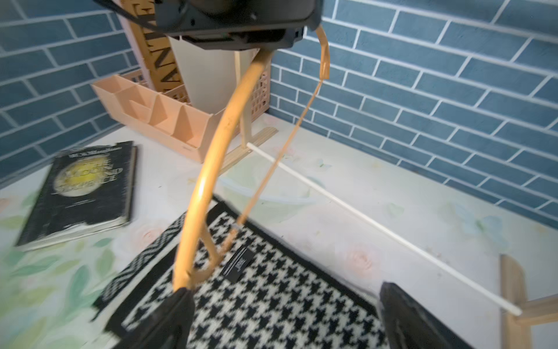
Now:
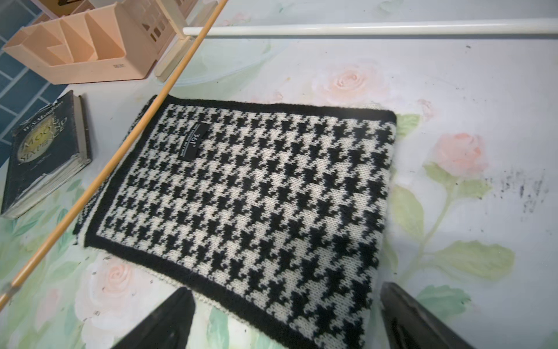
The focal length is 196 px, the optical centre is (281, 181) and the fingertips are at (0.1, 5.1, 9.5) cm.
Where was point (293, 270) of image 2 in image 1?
out of view
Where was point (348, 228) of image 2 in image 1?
out of view
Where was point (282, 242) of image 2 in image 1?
out of view
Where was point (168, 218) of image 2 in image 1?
[200, 337]
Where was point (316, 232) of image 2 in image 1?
out of view
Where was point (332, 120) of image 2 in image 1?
[348, 303]
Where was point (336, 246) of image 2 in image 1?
out of view
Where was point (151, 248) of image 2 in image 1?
out of view
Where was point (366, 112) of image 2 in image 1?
[373, 308]
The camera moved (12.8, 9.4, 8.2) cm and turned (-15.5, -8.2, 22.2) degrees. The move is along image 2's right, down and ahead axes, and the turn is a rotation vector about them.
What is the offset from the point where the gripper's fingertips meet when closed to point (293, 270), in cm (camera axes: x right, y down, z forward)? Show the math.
Match in image 1: out of view, so can't triangulate
Estimated depth ~ 17.1 cm
Right of the camera ~ 1.0 cm
Down from the camera ~ 7.2 cm
Offset = (right, down, depth) - fingertips = (1.0, 7.2, 17.1) - (0.1, 5.1, 9.5) = (0.9, 2.1, 7.6) cm
Would the fingertips close on that exact spot? no
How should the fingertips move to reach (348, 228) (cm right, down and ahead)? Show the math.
Match in image 1: out of view, so can't triangulate
Estimated depth ~ 17.5 cm
Right of the camera ~ 6.0 cm
Down from the camera ~ 3.9 cm
Offset = (right, down, depth) - fingertips = (6.0, 3.9, 17.5) - (0.1, 5.1, 9.5) = (5.9, -1.2, 8.0) cm
Would the fingertips close on that exact spot? no
